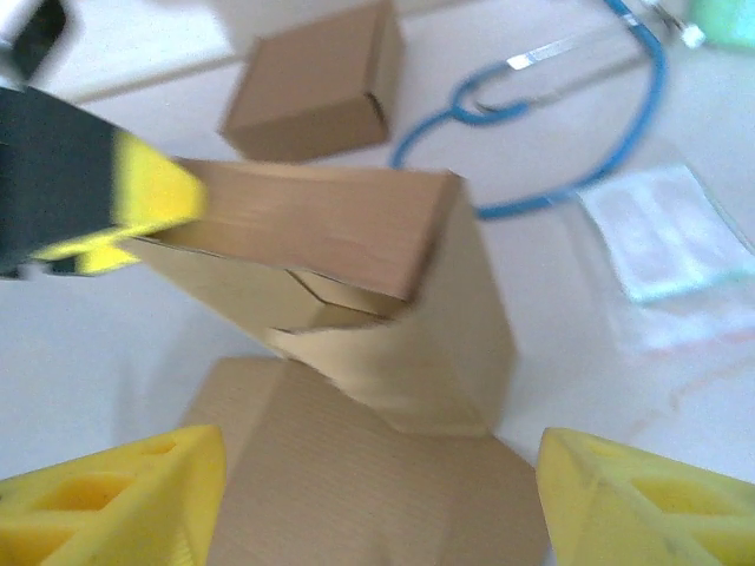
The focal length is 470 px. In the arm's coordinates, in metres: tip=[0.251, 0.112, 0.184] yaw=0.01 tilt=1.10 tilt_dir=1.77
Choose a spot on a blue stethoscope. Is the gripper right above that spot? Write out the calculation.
Blue stethoscope: pixel (484, 114)
Where the gripper would land: (496, 536)
Offset right in the image ≈ 0.032 m (measured parallel to the ground, though from here the point appears left of the landing spot)
Offset up in the image ≈ 0.303 m
Image right, in the arm's axes = (cos(yaw), sin(yaw)) = (cos(0.01), sin(0.01)) = (1.000, 0.010)
Image up, in the arm's axes = (-sin(yaw), cos(yaw)) = (-0.010, 1.000)
Move = offset right · image right + offset up · image up = 0.032 · (1.000, 0.010) + 0.303 · (-0.010, 1.000) = (0.029, 0.303) m
New position = tip + move = (0.251, 0.112) + (0.029, 0.303) = (0.280, 0.415) m
Length of the move = √(0.029² + 0.303²) = 0.304 m
Lined up (within 0.02 m)? 0.304 ≥ 0.02, so no
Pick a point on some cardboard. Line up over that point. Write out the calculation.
Cardboard: pixel (332, 488)
Where the gripper would land: (496, 536)
Offset right in the image ≈ -0.091 m
Offset up in the image ≈ 0.026 m
Image right, in the arm's axes = (cos(yaw), sin(yaw)) = (cos(0.01), sin(0.01)) = (1.000, 0.010)
Image up, in the arm's axes = (-sin(yaw), cos(yaw)) = (-0.010, 1.000)
Move = offset right · image right + offset up · image up = -0.091 · (1.000, 0.010) + 0.026 · (-0.010, 1.000) = (-0.091, 0.025) m
New position = tip + move = (0.251, 0.112) + (-0.091, 0.025) = (0.160, 0.137) m
Length of the move = √((-0.091)² + 0.025²) = 0.094 m
Lined up already (within 0.02 m)? 0.094 ≥ 0.02, so no
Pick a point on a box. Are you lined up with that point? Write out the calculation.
Box: pixel (315, 94)
Where the gripper would land: (496, 536)
Offset right in the image ≈ -0.101 m
Offset up in the image ≈ 0.328 m
Image right, in the arm's axes = (cos(yaw), sin(yaw)) = (cos(0.01), sin(0.01)) = (1.000, 0.010)
Image up, in the arm's axes = (-sin(yaw), cos(yaw)) = (-0.010, 1.000)
Move = offset right · image right + offset up · image up = -0.101 · (1.000, 0.010) + 0.328 · (-0.010, 1.000) = (-0.104, 0.327) m
New position = tip + move = (0.251, 0.112) + (-0.104, 0.327) = (0.147, 0.439) m
Length of the move = √((-0.104)² + 0.327²) = 0.343 m
Lined up (within 0.02 m)? 0.343 ≥ 0.02, so no
